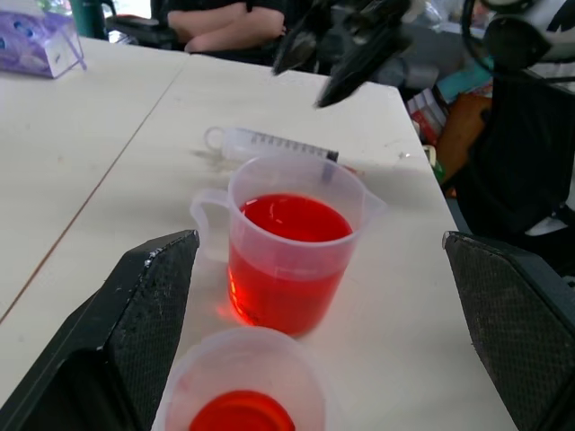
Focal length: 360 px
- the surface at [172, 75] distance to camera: 0.557 m
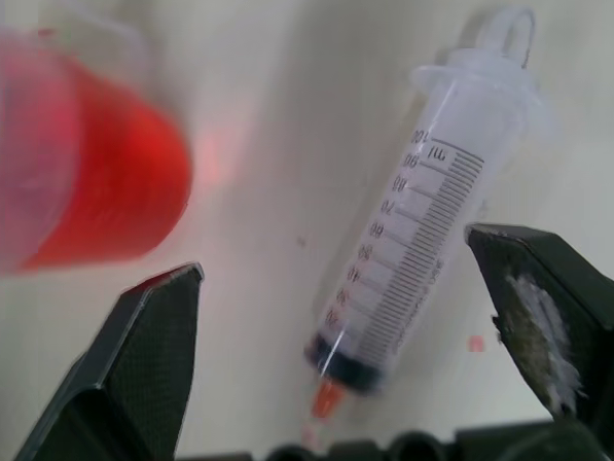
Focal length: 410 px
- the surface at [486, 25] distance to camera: 0.162 m
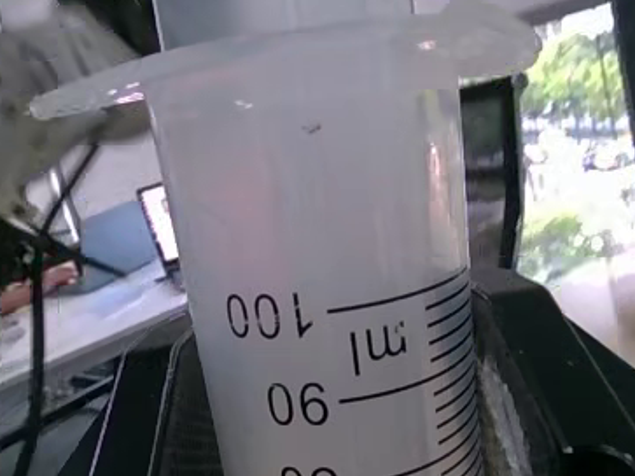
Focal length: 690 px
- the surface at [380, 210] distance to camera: 0.071 m
